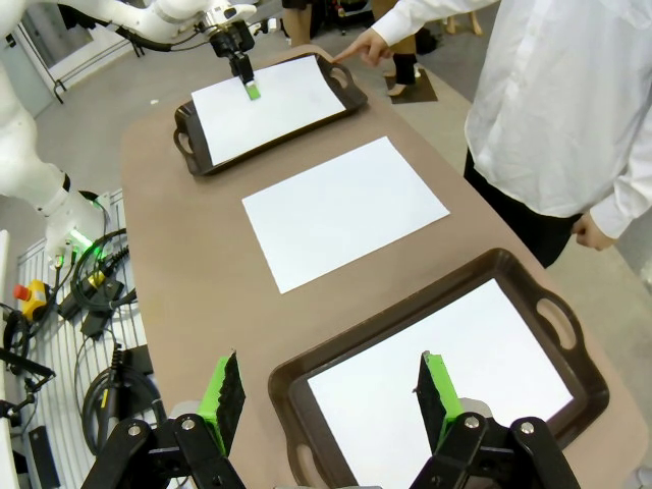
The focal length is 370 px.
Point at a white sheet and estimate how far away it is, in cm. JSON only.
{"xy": [342, 209], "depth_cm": 60.3}
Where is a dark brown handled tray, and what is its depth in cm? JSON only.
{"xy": [295, 404], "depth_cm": 45.1}
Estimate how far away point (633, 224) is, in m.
1.426
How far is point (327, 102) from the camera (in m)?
0.750
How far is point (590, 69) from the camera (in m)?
0.393
